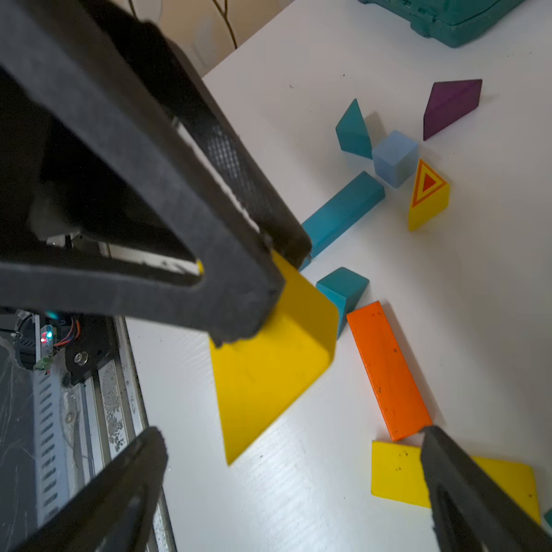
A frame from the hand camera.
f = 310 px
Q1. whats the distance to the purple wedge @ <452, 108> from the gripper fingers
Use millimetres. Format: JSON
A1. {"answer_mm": 314}

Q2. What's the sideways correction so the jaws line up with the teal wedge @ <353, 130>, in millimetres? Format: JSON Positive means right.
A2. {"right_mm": 65}

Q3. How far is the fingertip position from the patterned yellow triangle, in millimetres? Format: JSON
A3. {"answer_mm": 224}

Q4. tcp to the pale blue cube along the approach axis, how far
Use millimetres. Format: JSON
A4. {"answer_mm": 228}

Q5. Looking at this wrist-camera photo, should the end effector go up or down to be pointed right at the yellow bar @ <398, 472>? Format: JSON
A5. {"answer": "down"}

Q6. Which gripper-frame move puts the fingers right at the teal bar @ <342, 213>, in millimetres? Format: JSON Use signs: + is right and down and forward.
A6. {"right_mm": 51, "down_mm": -3, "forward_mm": 220}

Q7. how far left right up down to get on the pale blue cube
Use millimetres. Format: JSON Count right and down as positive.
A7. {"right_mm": 96, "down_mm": -49}

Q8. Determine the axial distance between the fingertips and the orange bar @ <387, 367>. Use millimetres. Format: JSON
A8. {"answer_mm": 110}

